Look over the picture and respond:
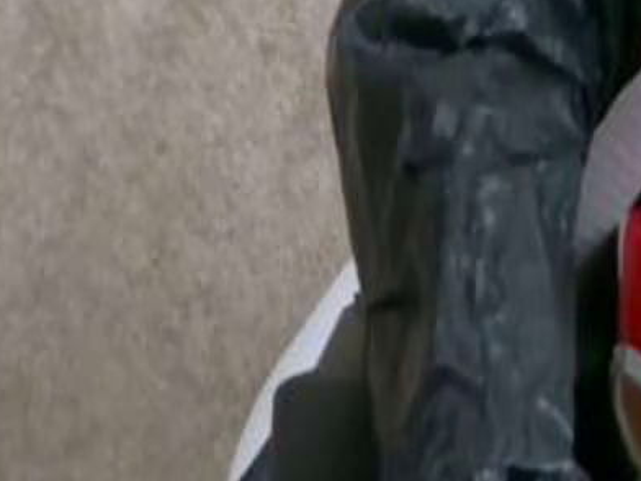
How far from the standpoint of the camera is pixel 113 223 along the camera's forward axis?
433 millimetres

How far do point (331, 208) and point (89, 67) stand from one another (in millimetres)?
151

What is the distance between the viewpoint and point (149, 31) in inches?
19.29

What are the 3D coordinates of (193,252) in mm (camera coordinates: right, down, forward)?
(-70, 6, 444)

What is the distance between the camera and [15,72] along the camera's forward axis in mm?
447

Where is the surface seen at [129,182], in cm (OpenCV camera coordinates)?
(-10.5, -2.3, 44.6)

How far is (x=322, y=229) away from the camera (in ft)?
1.57

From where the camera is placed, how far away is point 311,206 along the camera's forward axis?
48.3cm

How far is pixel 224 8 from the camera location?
51.7 cm

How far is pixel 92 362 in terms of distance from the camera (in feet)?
1.32

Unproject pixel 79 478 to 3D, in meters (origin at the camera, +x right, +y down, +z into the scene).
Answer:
(-0.116, 0.085, 0.377)

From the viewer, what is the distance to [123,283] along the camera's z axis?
0.42 meters

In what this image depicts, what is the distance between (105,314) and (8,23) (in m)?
0.14

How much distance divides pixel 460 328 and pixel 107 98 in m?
0.40

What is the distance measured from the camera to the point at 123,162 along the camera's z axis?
44.9 centimetres

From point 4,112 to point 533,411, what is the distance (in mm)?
401
